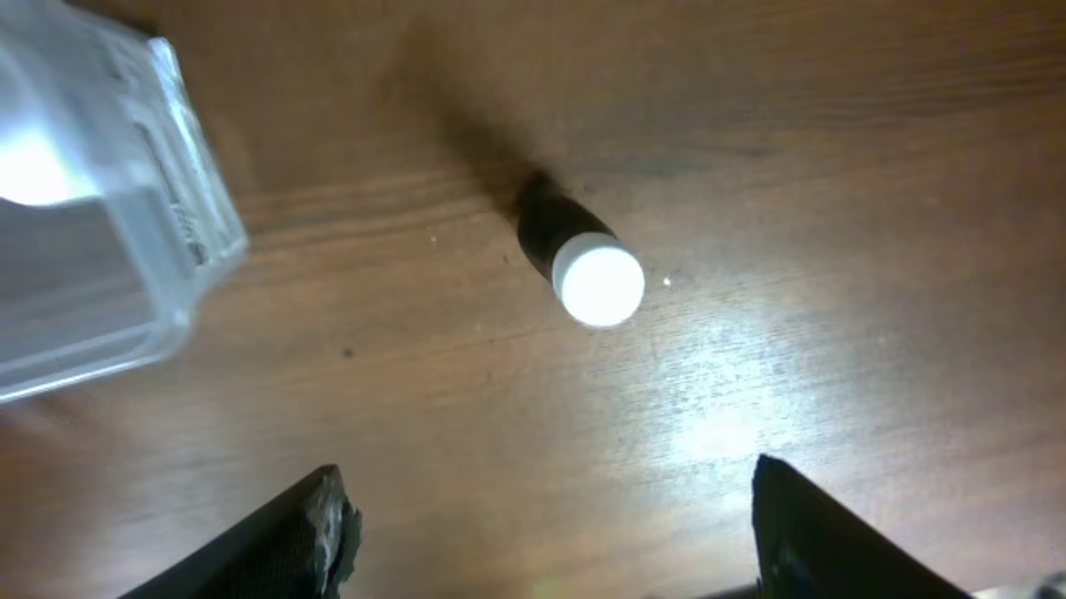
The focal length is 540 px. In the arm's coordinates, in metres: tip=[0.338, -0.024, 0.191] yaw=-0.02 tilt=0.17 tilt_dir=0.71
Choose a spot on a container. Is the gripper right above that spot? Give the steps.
Container: at (94, 90)
Spot straight below the gripper: (480, 246)
Error right in the picture ≈ -0.125 m
Error up in the picture ≈ 0.073 m
Picture right, in the arm's axes = (cos(yaw), sin(yaw)) = (cos(-0.02), sin(-0.02)) = (1.000, -0.020)
Picture up, in the arm's axes = (-sin(yaw), cos(yaw)) = (0.020, 1.000)
Move = error right · picture right + error up · picture up = -0.125 · (1.000, -0.020) + 0.073 · (0.020, 1.000) = (-0.124, 0.075) m
Target = tip + move = (0.338, -0.024) + (-0.124, 0.075) = (0.214, 0.051) m
Distance to move = √((-0.124)² + 0.075²) = 0.145 m
Lined up (within 0.02 m)? 0.145 ≥ 0.02, so no
